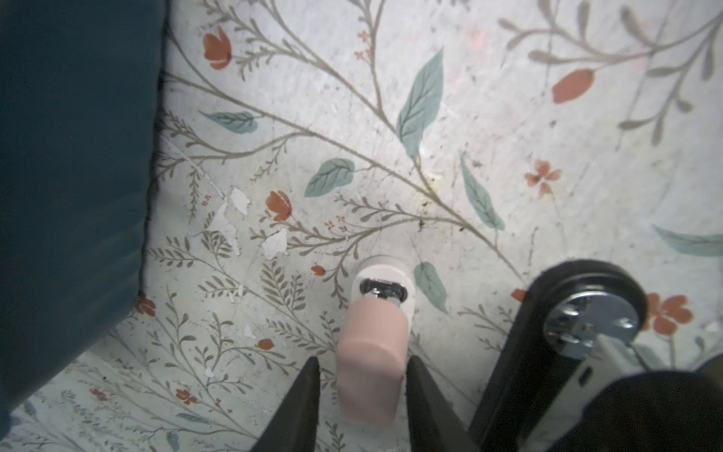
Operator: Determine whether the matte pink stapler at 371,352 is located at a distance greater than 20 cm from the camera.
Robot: No
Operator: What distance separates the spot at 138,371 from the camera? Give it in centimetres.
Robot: 17.9
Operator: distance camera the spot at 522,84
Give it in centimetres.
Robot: 7.8
